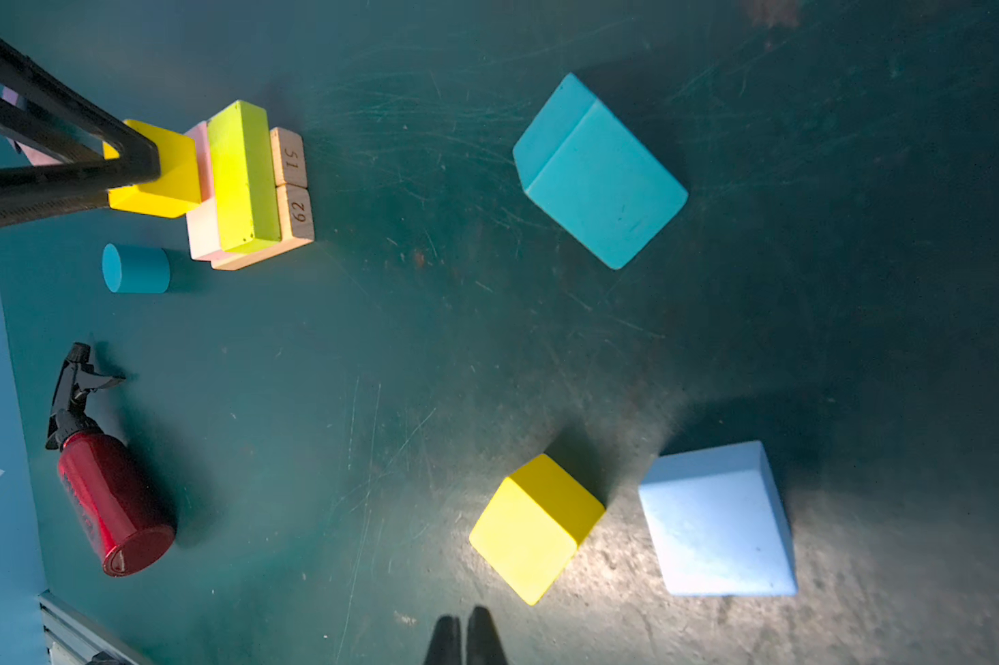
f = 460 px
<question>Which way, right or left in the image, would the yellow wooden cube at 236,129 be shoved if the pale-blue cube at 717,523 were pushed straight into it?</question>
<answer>Left.</answer>
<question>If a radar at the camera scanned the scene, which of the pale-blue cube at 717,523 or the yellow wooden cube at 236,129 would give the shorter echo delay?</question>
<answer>The pale-blue cube.</answer>
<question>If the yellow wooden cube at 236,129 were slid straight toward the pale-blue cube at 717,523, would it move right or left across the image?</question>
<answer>Right.</answer>
